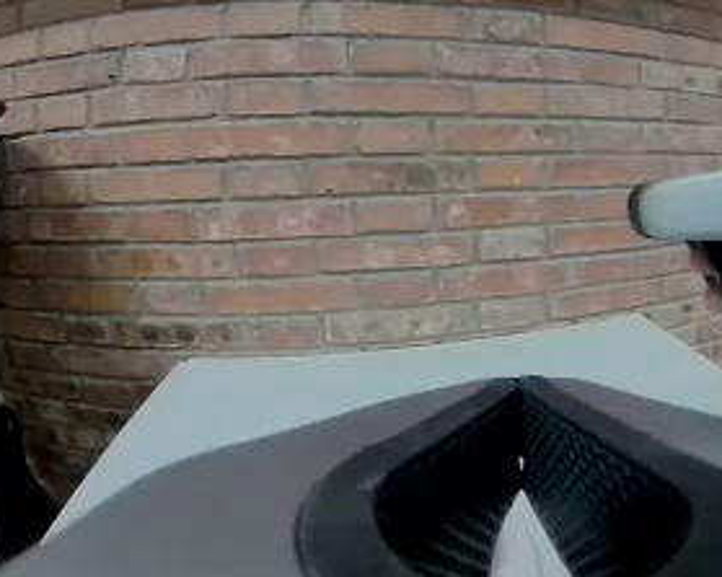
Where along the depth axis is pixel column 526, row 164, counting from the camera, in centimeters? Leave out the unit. 53.8
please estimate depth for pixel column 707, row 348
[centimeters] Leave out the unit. 63.0
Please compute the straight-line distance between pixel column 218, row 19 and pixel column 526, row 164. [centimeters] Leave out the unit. 51.3
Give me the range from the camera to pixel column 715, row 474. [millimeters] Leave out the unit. 51
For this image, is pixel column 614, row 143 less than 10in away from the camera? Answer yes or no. no
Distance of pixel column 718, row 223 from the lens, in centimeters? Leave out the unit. 9.6
